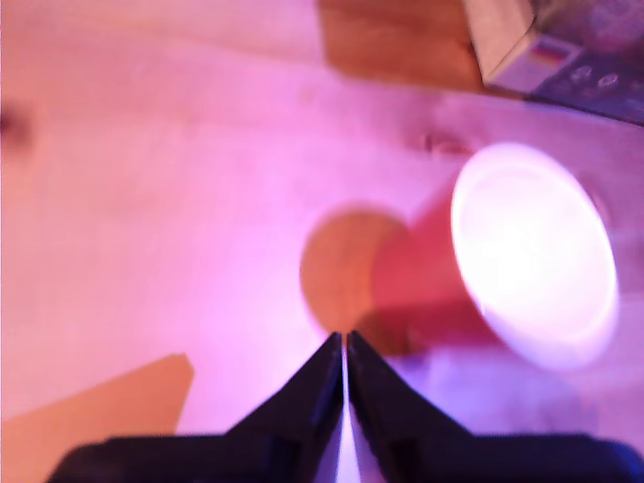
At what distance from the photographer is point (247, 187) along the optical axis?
0.244 metres

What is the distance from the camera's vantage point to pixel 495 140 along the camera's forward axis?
329mm

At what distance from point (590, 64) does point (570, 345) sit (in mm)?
230

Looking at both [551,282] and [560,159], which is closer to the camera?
[551,282]

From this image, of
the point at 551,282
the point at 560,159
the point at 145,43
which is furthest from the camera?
the point at 560,159

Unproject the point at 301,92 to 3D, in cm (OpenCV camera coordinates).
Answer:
(-2.0, -9.7, 27.7)

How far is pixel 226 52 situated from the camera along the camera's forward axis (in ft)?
0.871

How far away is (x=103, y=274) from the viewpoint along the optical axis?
205mm

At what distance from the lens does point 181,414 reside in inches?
7.85

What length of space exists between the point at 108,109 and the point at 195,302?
107 mm

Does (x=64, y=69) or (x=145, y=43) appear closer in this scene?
(x=64, y=69)

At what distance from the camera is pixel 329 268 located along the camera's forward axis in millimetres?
248

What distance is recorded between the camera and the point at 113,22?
244mm

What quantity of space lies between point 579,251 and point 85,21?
0.884 feet

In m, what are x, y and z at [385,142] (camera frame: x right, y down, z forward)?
(0.033, -0.069, 0.290)

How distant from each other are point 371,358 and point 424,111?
0.788 feet

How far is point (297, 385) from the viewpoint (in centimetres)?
9.7
